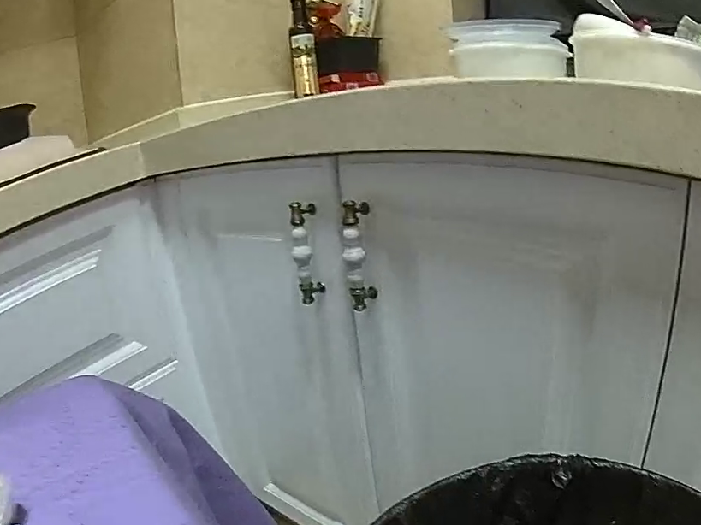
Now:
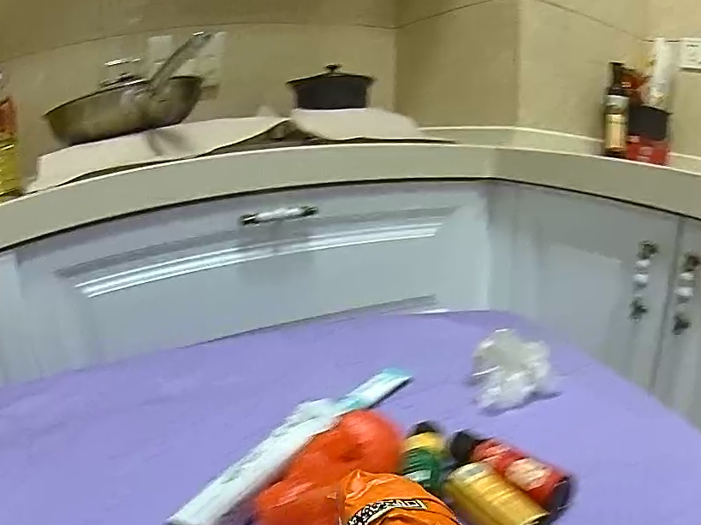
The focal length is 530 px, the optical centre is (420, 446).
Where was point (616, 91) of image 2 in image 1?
[300, 29]
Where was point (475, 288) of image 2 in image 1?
[166, 307]
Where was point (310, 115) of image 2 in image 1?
out of view
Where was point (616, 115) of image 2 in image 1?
[303, 56]
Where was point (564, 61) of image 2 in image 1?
[238, 15]
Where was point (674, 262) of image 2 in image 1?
[337, 219]
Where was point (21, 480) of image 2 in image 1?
out of view
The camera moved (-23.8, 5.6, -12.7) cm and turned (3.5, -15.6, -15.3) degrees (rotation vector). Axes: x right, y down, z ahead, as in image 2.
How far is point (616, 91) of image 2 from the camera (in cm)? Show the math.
Same point in image 1: (300, 29)
Lens distortion: too large to triangulate
Depth by eye ≈ 90.6 cm
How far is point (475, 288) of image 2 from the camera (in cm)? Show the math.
Same point in image 1: (166, 307)
Lens distortion: too large to triangulate
Depth by eye ≈ 100.8 cm
